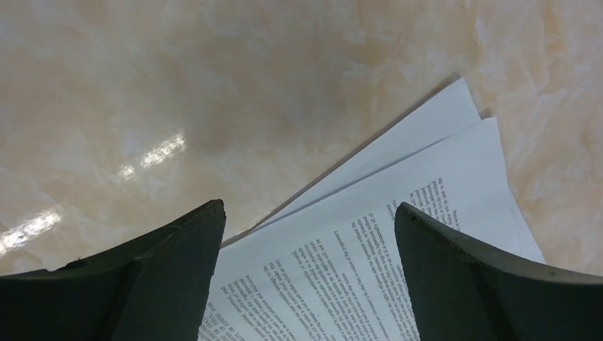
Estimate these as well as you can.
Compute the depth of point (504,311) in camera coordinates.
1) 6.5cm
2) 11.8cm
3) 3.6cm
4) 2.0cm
1

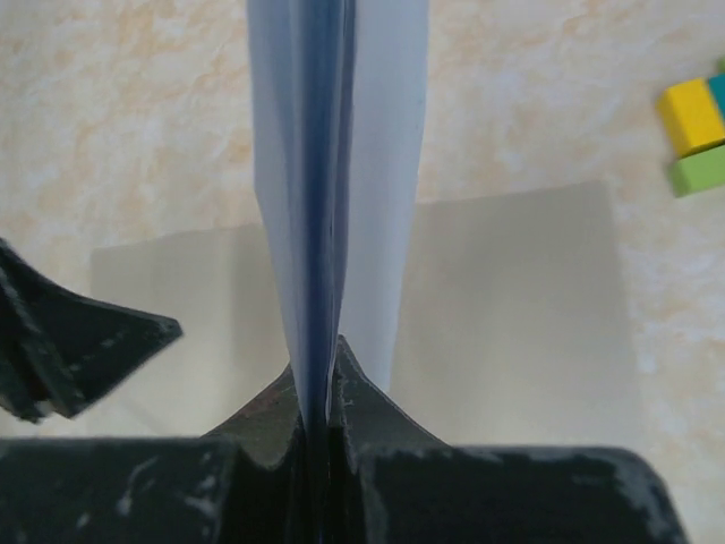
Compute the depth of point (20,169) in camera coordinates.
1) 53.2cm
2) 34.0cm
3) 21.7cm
1

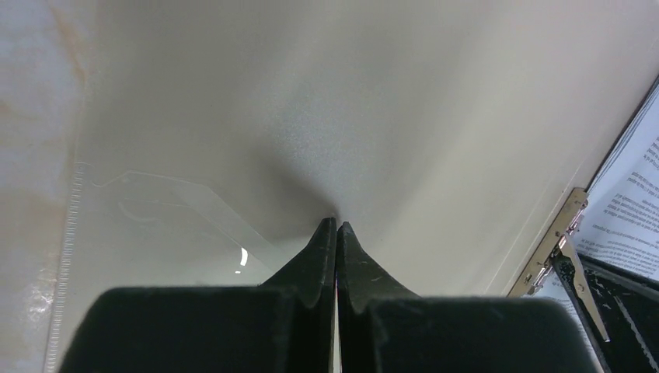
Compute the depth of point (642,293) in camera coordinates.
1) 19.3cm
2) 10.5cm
1

